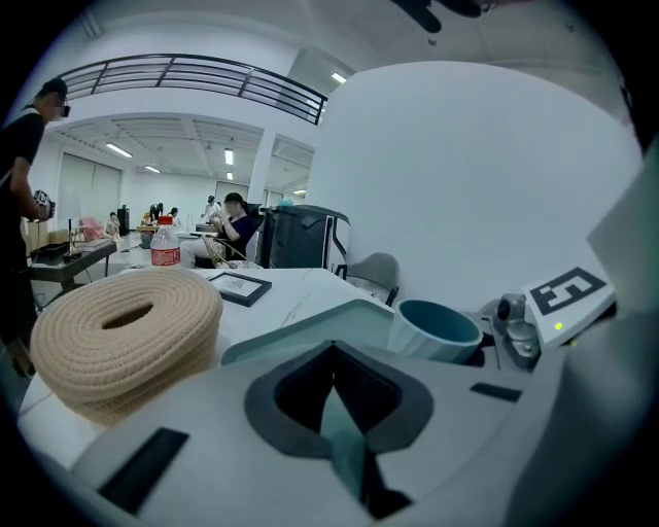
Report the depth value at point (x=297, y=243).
It's roughly 122.0 cm from the lens.
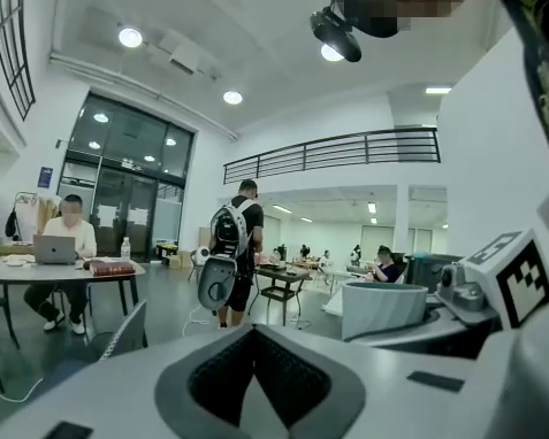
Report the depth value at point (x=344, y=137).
It's roughly 397.3 cm from the lens.
